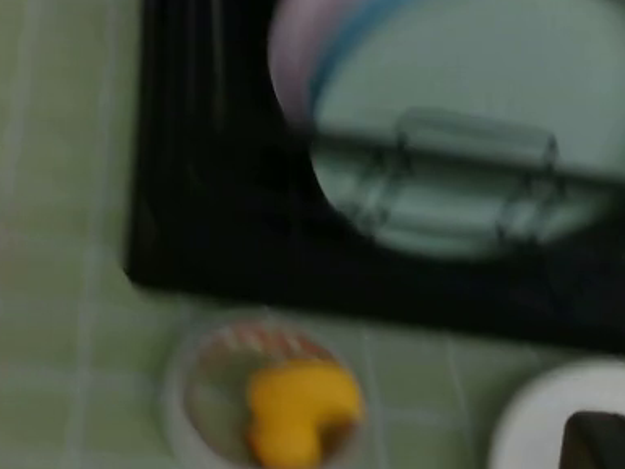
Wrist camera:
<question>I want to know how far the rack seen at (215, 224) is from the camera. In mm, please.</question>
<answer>520 mm</answer>
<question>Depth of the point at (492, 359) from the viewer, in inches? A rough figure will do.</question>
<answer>22 in</answer>
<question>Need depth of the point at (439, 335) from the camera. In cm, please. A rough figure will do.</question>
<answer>55 cm</answer>
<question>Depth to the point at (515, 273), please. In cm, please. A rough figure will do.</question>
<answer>56 cm</answer>
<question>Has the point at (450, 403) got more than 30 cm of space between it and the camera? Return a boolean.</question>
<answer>true</answer>
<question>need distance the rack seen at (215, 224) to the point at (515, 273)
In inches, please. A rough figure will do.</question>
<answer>7 in</answer>
